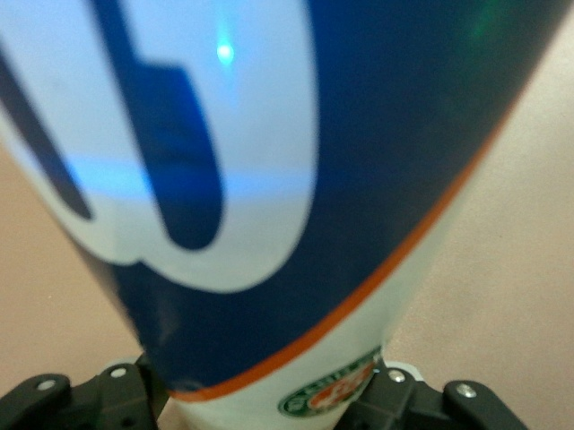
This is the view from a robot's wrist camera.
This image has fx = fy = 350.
camera proximity the spot at (54, 324) vs the spot at (482, 236) - The spot at (54, 324)
lens-to-spot at (403, 377) distance - 110 millimeters
the spot at (39, 408) camera distance - 93 millimeters
the spot at (532, 367) distance from viewpoint - 189 millimeters
range to the spot at (404, 301) - 203 millimeters
